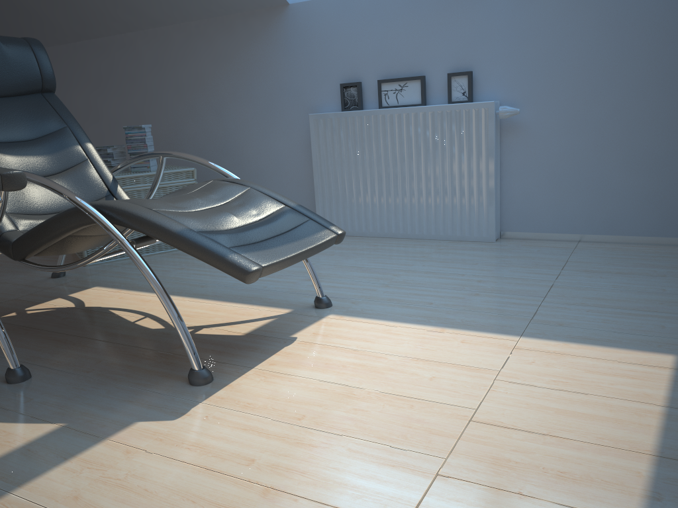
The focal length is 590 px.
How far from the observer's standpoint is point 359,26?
363 cm

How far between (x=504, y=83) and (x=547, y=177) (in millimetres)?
586

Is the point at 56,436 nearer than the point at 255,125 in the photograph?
Yes

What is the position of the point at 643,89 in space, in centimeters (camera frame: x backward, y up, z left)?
(-298, 84, -155)

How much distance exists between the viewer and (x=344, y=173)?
377 cm

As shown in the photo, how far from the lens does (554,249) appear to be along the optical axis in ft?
10.4

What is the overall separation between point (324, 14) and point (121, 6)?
1.55 m

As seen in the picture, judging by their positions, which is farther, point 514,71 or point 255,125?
point 255,125

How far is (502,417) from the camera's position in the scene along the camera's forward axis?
149 centimetres

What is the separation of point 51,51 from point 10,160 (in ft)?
9.80

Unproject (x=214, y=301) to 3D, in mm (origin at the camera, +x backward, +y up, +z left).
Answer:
(-2640, -213, 561)

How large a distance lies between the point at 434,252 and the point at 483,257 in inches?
11.5

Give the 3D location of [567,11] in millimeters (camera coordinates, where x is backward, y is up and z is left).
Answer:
(-3063, 1266, -1193)

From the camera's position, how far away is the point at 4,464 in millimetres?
1432

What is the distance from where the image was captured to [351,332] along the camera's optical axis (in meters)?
2.15

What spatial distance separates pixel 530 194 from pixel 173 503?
8.91 ft

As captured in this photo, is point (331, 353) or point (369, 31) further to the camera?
point (369, 31)

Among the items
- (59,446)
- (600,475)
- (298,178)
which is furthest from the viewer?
(298,178)

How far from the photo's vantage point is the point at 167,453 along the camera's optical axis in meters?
1.43

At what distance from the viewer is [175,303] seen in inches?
104

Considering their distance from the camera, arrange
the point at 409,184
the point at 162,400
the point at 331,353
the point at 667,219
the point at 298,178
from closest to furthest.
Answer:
1. the point at 162,400
2. the point at 331,353
3. the point at 667,219
4. the point at 409,184
5. the point at 298,178

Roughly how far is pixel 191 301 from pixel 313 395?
1169 mm

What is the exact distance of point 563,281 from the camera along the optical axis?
8.50 ft
